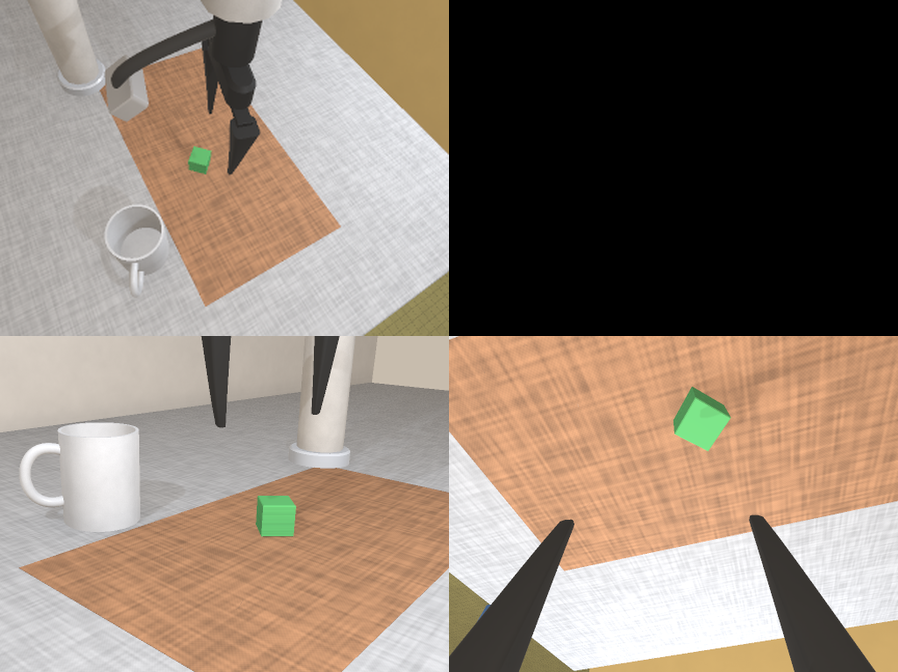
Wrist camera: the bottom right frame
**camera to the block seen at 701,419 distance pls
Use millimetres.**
199

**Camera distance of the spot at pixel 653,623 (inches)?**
17.0

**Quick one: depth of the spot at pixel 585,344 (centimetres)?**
19.4

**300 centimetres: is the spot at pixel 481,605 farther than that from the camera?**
nope

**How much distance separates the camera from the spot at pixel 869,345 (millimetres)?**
200

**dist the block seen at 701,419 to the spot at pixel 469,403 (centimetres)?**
18.7

